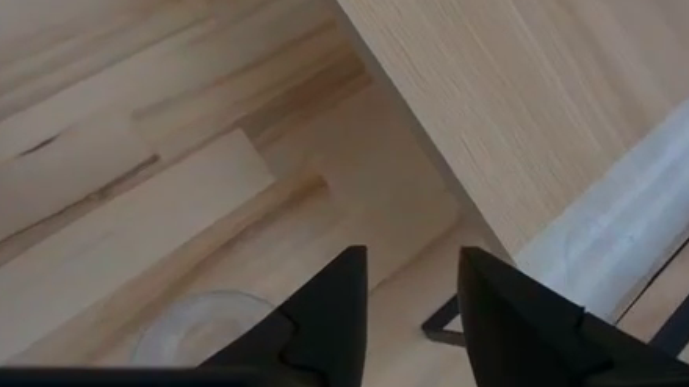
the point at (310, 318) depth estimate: 3 inches
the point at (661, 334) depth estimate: 7 inches
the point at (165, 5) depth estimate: 13 inches
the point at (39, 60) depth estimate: 12 inches
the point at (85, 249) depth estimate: 11 inches
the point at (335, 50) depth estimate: 14 inches
